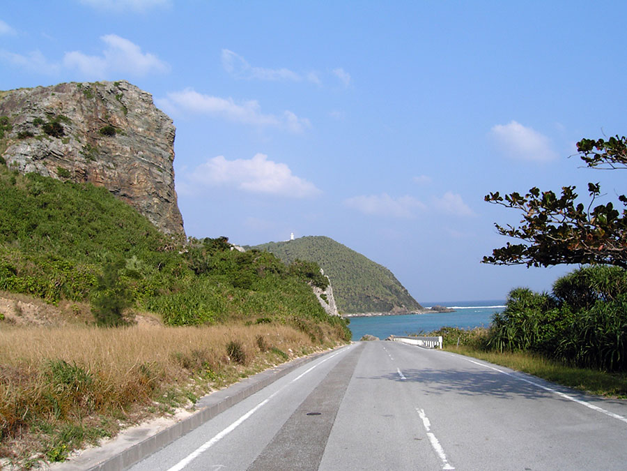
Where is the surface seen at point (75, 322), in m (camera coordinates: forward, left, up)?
(21.69, 10.71, -3.92)

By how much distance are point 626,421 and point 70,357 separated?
949 cm

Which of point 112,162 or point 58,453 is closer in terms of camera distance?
point 58,453

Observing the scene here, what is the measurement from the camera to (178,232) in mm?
61344

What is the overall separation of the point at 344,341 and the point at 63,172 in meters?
36.6

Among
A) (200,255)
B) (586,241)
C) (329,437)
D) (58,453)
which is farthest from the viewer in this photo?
(200,255)

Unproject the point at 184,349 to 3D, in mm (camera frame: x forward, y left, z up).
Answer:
(12672, 3379, -3004)

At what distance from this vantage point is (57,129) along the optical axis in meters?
52.2

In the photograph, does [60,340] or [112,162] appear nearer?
[60,340]

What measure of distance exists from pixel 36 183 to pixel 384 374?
40055 millimetres

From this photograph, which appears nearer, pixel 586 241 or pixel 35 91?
pixel 586 241

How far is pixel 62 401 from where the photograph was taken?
6832mm

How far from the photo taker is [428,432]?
7.71 metres

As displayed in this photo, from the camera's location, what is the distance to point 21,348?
27.5 ft

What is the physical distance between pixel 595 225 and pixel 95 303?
18.9 meters

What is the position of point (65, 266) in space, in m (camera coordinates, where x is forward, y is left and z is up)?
(28.22, 14.50, -1.79)

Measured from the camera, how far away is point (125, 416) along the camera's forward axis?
7.58m

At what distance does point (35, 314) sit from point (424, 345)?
32969mm

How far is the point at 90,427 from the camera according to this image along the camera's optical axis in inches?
266

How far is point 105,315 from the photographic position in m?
20.1

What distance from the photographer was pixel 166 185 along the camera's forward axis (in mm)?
62000

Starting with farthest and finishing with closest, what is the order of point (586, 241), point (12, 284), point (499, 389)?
point (12, 284) > point (499, 389) > point (586, 241)

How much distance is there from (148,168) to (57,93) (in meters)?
13.3
